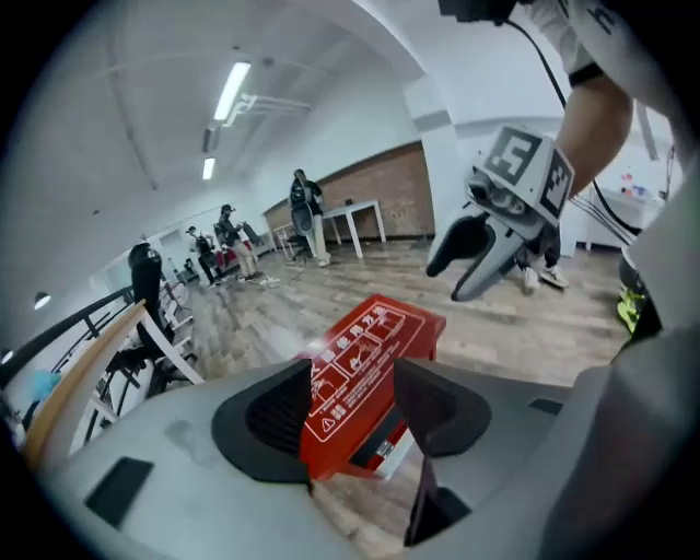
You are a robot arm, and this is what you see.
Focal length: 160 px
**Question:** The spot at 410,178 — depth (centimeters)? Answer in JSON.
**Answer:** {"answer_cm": 208}

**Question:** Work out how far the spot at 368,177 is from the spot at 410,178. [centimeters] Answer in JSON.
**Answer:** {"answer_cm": 72}

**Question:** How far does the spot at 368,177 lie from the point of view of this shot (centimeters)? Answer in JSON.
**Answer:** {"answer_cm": 245}

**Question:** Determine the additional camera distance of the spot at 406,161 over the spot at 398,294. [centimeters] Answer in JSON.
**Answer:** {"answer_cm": 62}

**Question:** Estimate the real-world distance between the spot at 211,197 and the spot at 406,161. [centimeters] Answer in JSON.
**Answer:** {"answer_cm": 557}

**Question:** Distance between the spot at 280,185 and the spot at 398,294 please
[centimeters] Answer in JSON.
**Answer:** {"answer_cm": 410}

